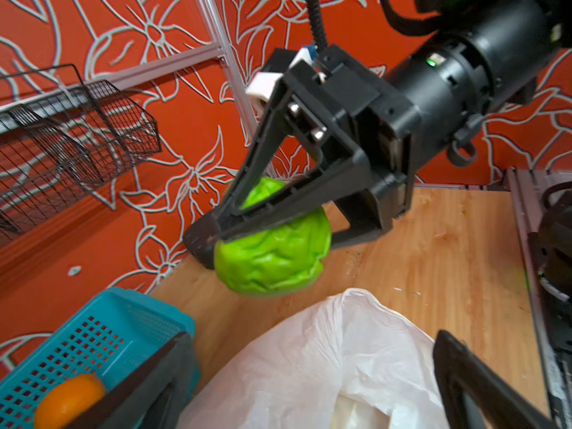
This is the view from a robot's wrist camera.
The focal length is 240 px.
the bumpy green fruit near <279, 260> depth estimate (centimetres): 12.7
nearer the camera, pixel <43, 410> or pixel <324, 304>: pixel <324, 304>
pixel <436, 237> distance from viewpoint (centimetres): 45.1
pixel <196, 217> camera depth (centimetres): 72.9
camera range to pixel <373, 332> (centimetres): 28.9
